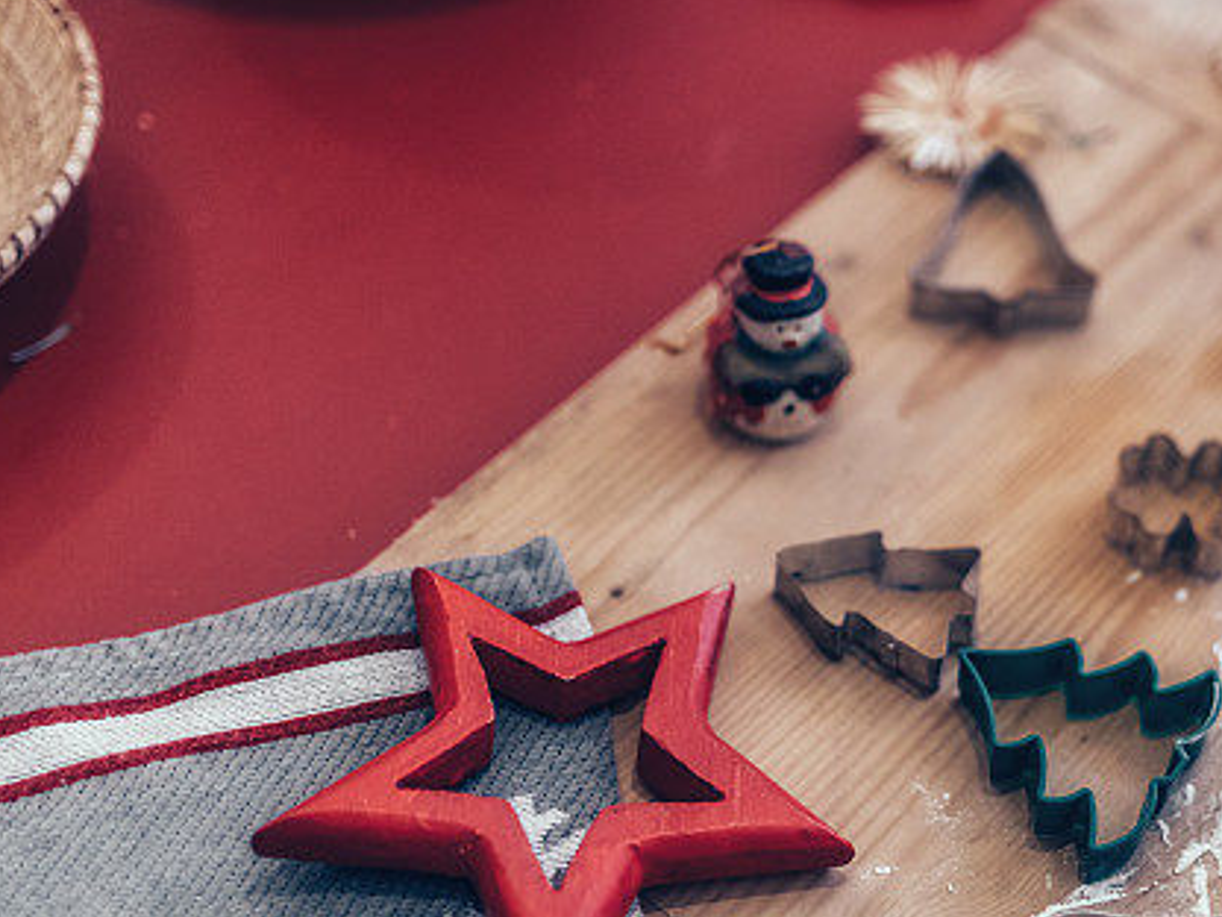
(1) Teleop here, how wide is the green tree cookie cutter located at (1082, 706) so I can set the jaws? Answer in a sentence.
Solution: I'd say 0.053 meters.
